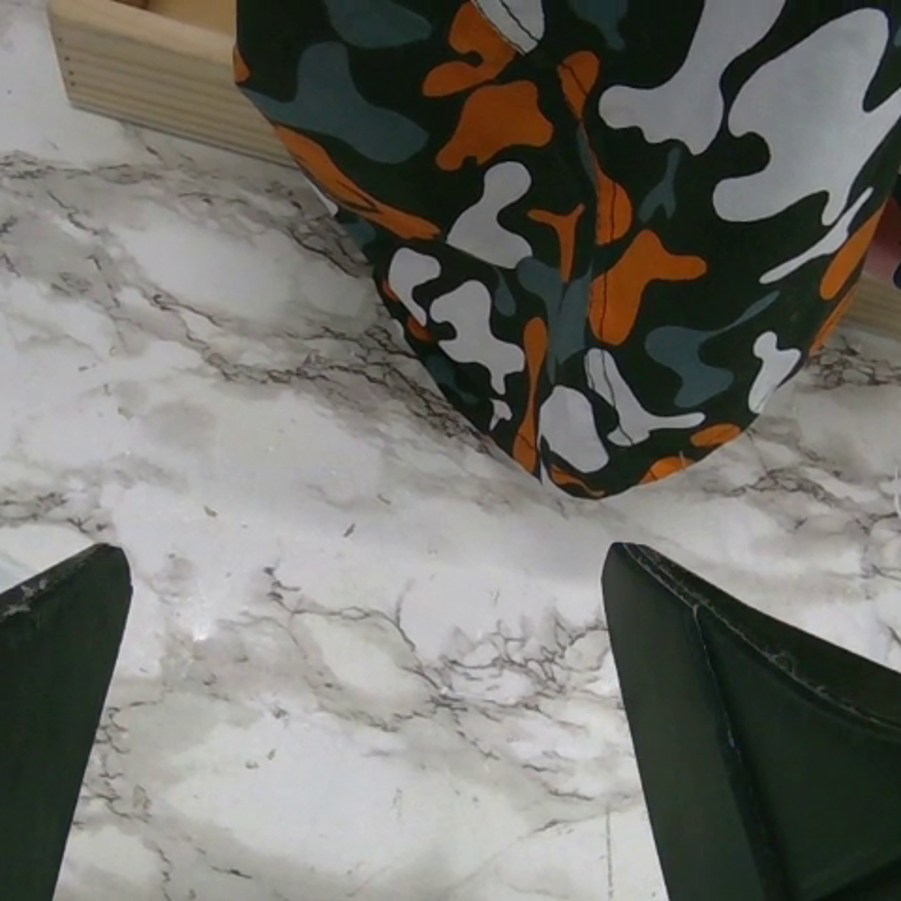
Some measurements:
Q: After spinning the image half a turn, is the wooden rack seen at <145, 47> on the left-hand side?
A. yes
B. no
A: B
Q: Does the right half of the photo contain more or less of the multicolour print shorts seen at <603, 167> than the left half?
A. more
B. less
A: A
